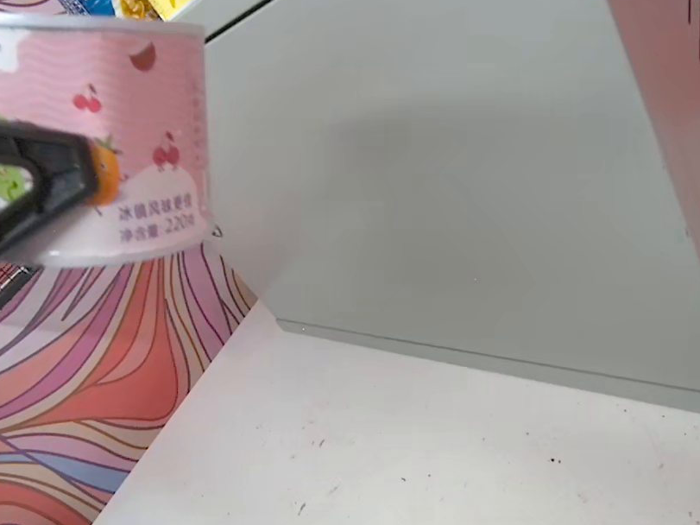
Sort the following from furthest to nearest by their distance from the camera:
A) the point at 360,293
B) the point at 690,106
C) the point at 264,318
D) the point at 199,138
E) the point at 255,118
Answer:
the point at 264,318
the point at 360,293
the point at 255,118
the point at 690,106
the point at 199,138

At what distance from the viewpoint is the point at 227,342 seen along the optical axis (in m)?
0.835

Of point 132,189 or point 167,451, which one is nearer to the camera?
point 132,189

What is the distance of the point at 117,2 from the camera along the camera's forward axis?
1.678ft

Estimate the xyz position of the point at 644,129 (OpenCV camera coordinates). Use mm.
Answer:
(128, -54, 255)

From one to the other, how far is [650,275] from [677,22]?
0.121 m

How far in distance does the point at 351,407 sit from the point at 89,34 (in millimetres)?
471

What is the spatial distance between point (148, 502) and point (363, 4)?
0.586 m

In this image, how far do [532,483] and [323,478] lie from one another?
0.204 metres

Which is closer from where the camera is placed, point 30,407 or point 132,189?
point 132,189

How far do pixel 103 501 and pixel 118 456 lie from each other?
0.058m

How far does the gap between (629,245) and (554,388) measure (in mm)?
177

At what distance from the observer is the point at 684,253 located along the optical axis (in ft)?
0.951

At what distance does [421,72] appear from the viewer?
0.306m

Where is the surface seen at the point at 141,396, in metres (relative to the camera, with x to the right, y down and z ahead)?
(-0.298, 0.180, 0.823)

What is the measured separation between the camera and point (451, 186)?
35.9 centimetres

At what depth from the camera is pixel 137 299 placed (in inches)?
32.55

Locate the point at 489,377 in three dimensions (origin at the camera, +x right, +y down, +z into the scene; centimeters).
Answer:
(12.0, 9.4, 49.8)

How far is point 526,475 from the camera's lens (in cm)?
41.3

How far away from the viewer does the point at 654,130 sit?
0.254 m

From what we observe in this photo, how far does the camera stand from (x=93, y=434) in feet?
2.561

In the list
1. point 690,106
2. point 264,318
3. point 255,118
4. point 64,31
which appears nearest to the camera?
point 64,31

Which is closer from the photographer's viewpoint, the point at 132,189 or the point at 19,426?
the point at 132,189
